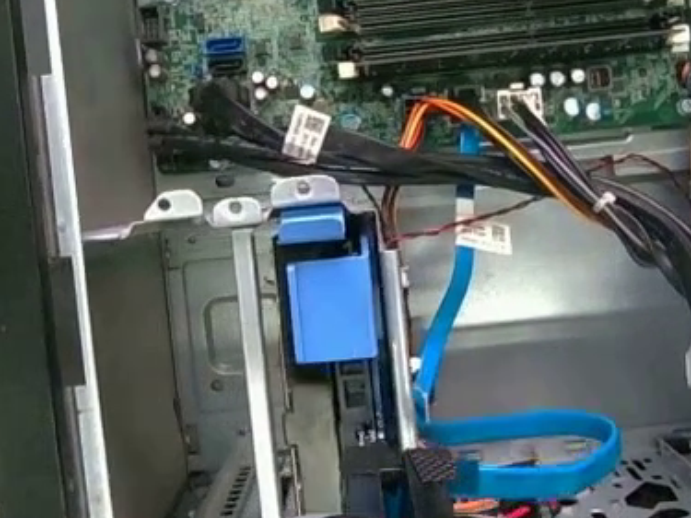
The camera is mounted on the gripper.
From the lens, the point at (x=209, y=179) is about 33.8 centimetres away.
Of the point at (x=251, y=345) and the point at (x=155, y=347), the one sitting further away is the point at (x=155, y=347).
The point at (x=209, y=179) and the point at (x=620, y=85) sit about 19.1 centimetres from each other.
